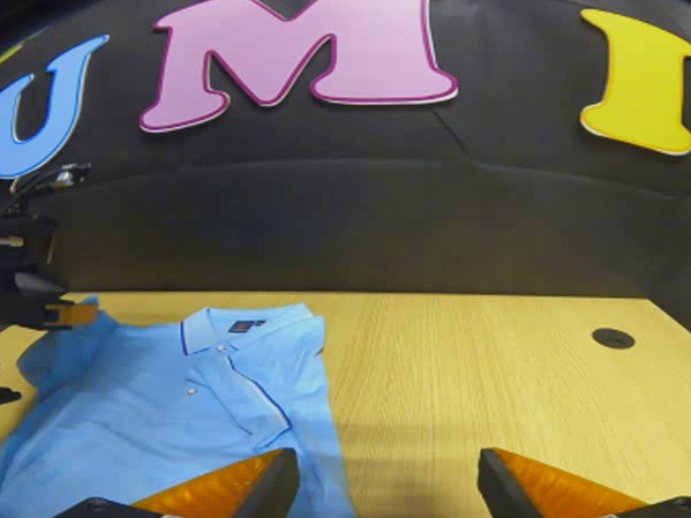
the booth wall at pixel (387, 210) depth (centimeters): 45
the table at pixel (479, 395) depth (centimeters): 28
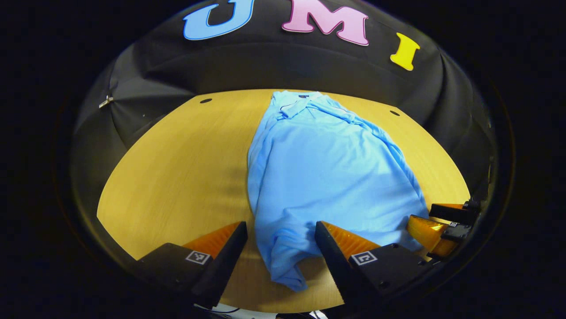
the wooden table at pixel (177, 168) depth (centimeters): 21
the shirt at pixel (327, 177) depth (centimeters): 21
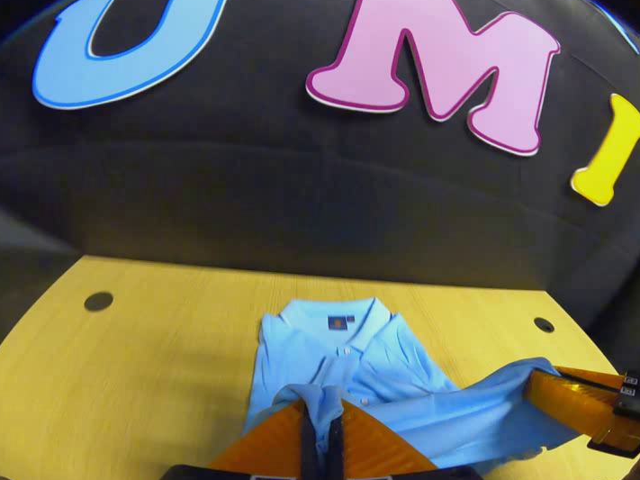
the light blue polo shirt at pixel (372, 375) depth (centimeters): 30
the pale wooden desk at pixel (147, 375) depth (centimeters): 26
